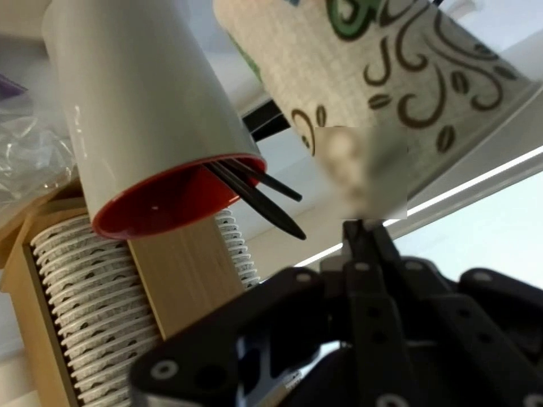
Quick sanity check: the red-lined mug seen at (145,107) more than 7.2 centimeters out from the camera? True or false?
True.
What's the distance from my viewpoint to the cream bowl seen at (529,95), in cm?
No cream bowl in this image.
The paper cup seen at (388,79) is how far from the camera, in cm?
13.3 centimeters.
